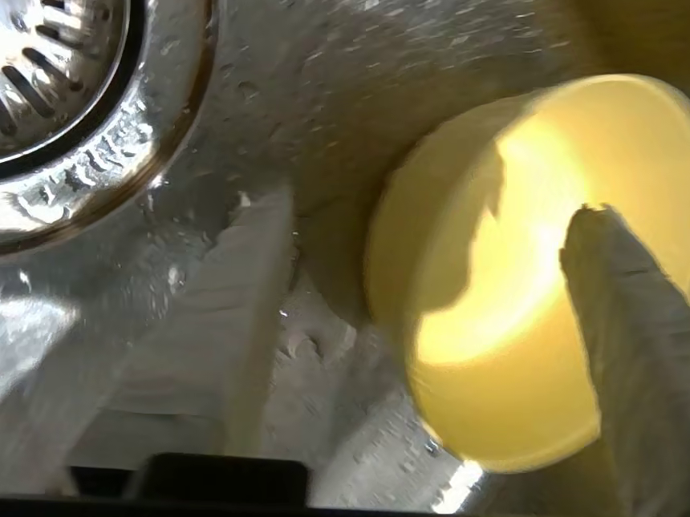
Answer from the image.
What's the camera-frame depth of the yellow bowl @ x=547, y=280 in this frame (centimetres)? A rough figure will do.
Approximately 21 cm.
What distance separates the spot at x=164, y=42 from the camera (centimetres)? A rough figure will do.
Approximately 14 cm.
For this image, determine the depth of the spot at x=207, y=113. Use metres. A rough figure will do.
Approximately 0.14 m.
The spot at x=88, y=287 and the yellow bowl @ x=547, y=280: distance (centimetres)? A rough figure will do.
Approximately 17 cm.
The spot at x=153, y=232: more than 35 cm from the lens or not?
No.
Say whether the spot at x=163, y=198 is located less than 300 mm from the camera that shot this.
Yes.
